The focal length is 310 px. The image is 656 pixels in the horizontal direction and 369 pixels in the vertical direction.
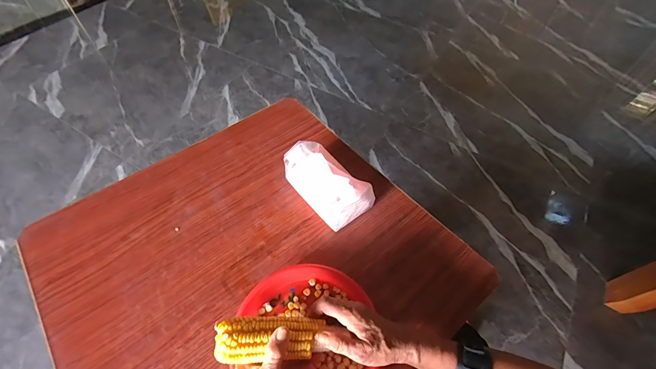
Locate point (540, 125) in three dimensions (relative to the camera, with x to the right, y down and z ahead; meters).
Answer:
(1.206, -0.338, 1.748)

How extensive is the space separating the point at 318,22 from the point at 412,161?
4.025 feet

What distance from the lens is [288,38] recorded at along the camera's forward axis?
1963 millimetres

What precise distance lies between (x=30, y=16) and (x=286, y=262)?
8.257 ft

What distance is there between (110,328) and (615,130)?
2.75 metres

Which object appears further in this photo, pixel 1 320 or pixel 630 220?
pixel 630 220

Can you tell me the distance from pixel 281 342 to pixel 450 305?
0.886 feet

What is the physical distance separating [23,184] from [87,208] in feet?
3.04

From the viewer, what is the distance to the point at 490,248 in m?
1.11

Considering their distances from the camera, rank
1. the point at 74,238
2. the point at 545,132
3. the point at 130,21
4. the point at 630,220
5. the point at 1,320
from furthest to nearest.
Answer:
the point at 130,21
the point at 545,132
the point at 630,220
the point at 1,320
the point at 74,238

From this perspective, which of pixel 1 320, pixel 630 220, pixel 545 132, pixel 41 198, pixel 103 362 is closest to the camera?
pixel 103 362

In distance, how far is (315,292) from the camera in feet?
1.57

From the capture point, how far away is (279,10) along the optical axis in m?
2.20

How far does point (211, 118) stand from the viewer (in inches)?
56.17

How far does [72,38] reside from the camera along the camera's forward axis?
70.67 inches

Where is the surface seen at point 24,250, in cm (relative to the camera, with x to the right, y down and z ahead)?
(-49.6, 10.8, 50.3)

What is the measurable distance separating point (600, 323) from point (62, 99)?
7.618 feet

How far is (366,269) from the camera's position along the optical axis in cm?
51.0

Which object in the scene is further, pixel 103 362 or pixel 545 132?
pixel 545 132

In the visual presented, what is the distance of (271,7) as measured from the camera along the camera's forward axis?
7.299 feet

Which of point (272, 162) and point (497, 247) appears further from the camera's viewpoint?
point (497, 247)

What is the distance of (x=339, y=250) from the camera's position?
52.7cm

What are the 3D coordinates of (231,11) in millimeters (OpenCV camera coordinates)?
(-652, -1168, 2083)
